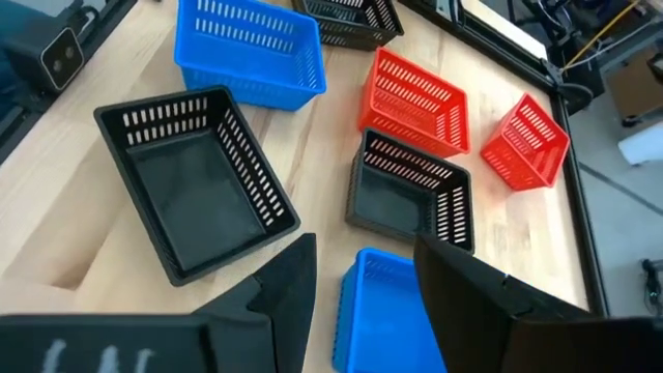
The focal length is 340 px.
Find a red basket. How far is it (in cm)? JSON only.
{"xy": [530, 127], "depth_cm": 58.4}
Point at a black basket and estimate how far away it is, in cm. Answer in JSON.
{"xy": [408, 193], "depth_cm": 43.5}
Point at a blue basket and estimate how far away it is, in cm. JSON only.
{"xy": [247, 41], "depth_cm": 40.9}
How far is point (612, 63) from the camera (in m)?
2.749
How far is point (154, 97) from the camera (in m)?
0.284
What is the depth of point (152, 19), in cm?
37.5
